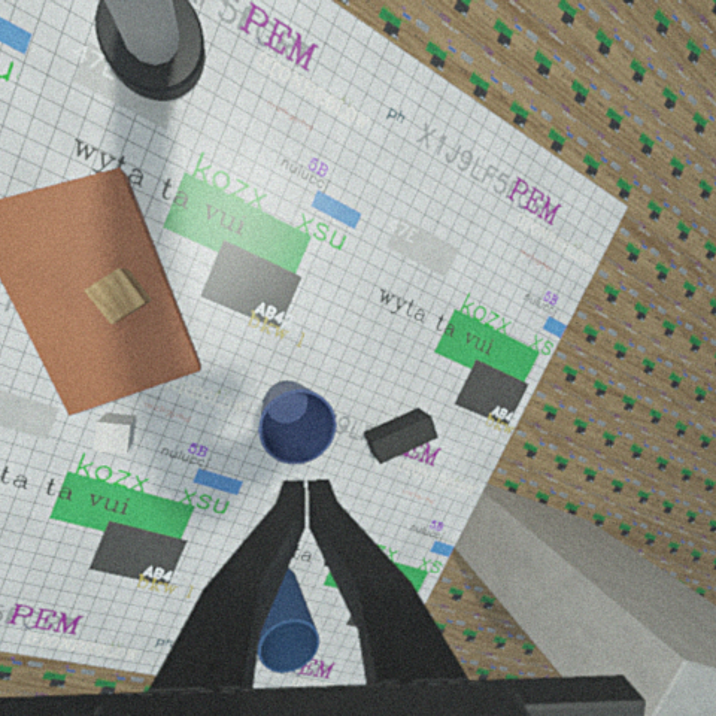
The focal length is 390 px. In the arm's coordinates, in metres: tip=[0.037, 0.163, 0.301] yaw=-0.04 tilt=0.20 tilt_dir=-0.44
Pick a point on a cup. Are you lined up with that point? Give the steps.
Cup: at (296, 422)
Going straight down, the gripper lands at: (260, 364)
Gap right in the picture ≈ 0.037 m
Gap up in the picture ≈ -0.069 m
Picture right, in the arm's axes = (cos(yaw), sin(yaw)) = (cos(-0.04), sin(-0.04)) = (0.999, -0.040)
Picture up, in the arm's axes = (-sin(yaw), cos(yaw)) = (0.040, 0.999)
Move = gap right × picture right + gap up × picture up = 0.037 × (0.999, -0.040) + (-0.069) × (0.040, 0.999) = (0.034, -0.070) m
Goal = tip + move = (0.037, 0.163) + (0.034, -0.070) = (0.071, 0.093) m
Distance to move = √(0.034² + (-0.070)²) = 0.078 m
Lined up (within 0.02 m)? 0.078 ≥ 0.02, so no
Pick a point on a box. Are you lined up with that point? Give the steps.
Box: at (55, 273)
Going straight down, the gripper lands at: (260, 364)
Gap right in the picture ≈ -0.182 m
Gap up in the picture ≈ 0.098 m
Picture right, in the arm's axes = (cos(yaw), sin(yaw)) = (cos(-0.04), sin(-0.04)) = (0.999, -0.040)
Picture up, in the arm's axes = (-sin(yaw), cos(yaw)) = (0.040, 0.999)
Move = gap right × picture right + gap up × picture up = -0.182 × (0.999, -0.040) + 0.098 × (0.040, 0.999) = (-0.178, 0.105) m
Goal = tip + move = (0.037, 0.163) + (-0.178, 0.105) = (-0.141, 0.268) m
Distance to move = √((-0.178)² + 0.105²) = 0.207 m
Lined up (within 0.02 m)? 0.207 ≥ 0.02, so no
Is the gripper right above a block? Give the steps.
Block: at (400, 434)
Going straight down, the gripper lands at: (260, 364)
Gap right in the picture ≈ 0.152 m
Gap up in the picture ≈ -0.083 m
Picture right, in the arm's axes = (cos(yaw), sin(yaw)) = (cos(-0.04), sin(-0.04)) = (0.999, -0.040)
Picture up, in the arm's axes = (-sin(yaw), cos(yaw)) = (0.040, 0.999)
Move = gap right × picture right + gap up × picture up = 0.152 × (0.999, -0.040) + (-0.083) × (0.040, 0.999) = (0.149, -0.089) m
Goal = tip + move = (0.037, 0.163) + (0.149, -0.089) = (0.186, 0.074) m
Distance to move = √(0.149² + (-0.089)²) = 0.174 m
Lined up (within 0.02 m)? 0.174 ≥ 0.02, so no
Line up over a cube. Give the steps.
Cube: at (118, 294)
Going straight down, the gripper lands at: (260, 364)
Gap right in the picture ≈ -0.122 m
Gap up in the picture ≈ 0.080 m
Picture right, in the arm's axes = (cos(yaw), sin(yaw)) = (cos(-0.04), sin(-0.04)) = (0.999, -0.040)
Picture up, in the arm's axes = (-sin(yaw), cos(yaw)) = (0.040, 0.999)
Move = gap right × picture right + gap up × picture up = -0.122 × (0.999, -0.040) + 0.080 × (0.040, 0.999) = (-0.119, 0.085) m
Goal = tip + move = (0.037, 0.163) + (-0.119, 0.085) = (-0.082, 0.248) m
Distance to move = √((-0.119)² + 0.085²) = 0.146 m
Lined up before the move (within 0.02 m)? 0.146 ≥ 0.02, so no
